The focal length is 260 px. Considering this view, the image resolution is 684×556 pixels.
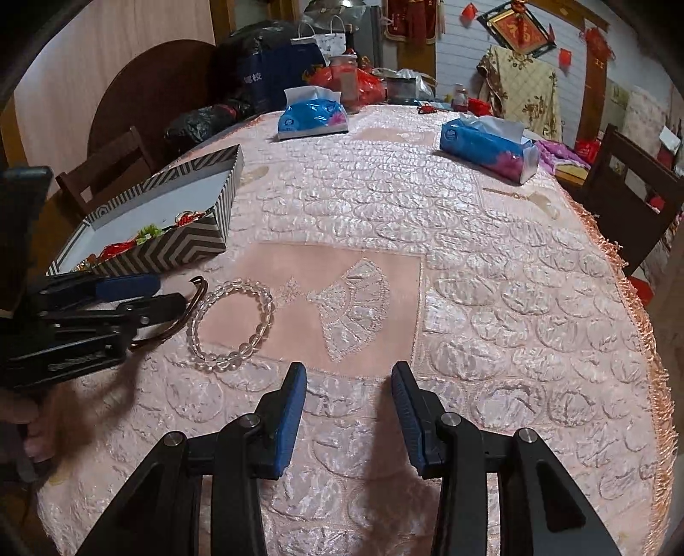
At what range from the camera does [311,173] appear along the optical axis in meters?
0.285

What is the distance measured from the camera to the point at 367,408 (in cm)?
11.4

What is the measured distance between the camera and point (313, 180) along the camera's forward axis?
10.69 inches

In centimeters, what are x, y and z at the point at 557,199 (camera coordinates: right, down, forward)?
(27.8, -13.3, 23.8)

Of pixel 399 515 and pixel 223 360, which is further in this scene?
pixel 223 360

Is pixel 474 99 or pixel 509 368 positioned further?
pixel 474 99

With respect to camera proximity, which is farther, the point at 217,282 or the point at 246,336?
the point at 217,282

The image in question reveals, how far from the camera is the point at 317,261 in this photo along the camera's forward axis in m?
0.180

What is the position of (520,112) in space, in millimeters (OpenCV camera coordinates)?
(1695, -1822, 1598)

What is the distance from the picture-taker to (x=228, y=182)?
0.726 feet

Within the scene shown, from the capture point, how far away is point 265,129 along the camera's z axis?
1.650 ft

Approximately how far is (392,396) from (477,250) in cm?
12.9

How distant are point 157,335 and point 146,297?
0.030 meters

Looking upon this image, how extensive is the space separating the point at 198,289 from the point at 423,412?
0.168m

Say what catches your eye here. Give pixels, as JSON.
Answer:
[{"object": "clear bracelet", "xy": [233, 322]}]

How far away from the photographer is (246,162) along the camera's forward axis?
1.149ft

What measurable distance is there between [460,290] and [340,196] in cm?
14.9

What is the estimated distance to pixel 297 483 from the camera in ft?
0.303
